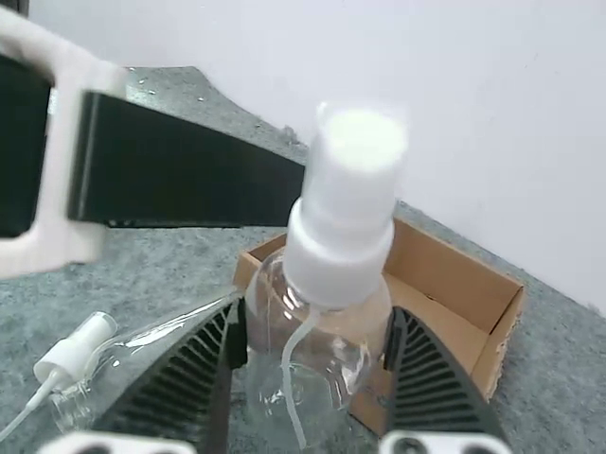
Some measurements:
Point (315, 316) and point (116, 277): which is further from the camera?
point (116, 277)

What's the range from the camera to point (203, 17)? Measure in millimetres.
721 mm

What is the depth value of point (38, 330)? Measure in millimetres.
269 mm

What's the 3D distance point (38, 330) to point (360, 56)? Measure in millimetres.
467 mm

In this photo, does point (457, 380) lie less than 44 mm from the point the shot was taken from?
no

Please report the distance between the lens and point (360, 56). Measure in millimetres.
553 mm

